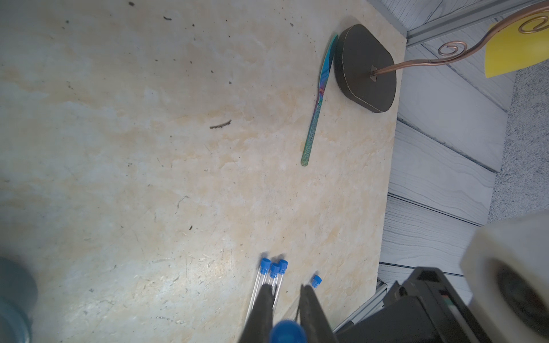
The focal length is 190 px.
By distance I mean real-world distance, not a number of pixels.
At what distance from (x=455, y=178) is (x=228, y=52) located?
2.003ft

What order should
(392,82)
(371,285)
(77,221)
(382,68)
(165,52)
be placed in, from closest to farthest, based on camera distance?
1. (77,221)
2. (165,52)
3. (382,68)
4. (392,82)
5. (371,285)

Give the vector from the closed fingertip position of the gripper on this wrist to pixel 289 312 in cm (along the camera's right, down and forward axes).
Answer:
(1.6, 18.7, 27.6)

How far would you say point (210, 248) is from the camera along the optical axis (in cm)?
25.2

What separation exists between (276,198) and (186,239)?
0.456ft

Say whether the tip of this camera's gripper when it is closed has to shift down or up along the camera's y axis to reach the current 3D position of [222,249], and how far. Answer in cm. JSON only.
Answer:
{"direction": "down", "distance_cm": 3.8}

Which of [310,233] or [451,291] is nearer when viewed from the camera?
[451,291]

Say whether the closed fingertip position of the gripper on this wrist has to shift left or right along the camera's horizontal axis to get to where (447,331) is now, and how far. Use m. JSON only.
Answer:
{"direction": "right", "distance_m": 0.079}

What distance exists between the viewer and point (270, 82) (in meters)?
0.27

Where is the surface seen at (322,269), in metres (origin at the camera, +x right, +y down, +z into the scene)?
(0.091, 0.181, 0.420)

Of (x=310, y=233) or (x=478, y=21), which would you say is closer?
(x=310, y=233)

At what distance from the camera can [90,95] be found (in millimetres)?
165

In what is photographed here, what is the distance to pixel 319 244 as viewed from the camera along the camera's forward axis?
1.307 ft

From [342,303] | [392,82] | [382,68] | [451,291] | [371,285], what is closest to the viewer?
[451,291]

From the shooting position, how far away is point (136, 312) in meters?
0.21

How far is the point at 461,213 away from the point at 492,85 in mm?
297

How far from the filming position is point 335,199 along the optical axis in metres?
0.41

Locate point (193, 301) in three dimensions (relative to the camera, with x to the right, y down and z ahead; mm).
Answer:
(-113, 146, 249)

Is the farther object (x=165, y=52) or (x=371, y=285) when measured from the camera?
(x=371, y=285)

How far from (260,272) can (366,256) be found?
366 millimetres

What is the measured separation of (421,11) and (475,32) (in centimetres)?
13.7

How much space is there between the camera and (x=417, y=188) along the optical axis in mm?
573

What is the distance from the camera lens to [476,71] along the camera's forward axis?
0.46m

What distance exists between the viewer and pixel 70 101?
15.9 centimetres

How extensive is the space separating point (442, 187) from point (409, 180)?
8.0 centimetres

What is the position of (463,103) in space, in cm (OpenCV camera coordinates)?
(46.3, -18.6, 48.6)

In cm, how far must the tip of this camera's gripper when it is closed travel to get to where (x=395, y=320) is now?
6.2
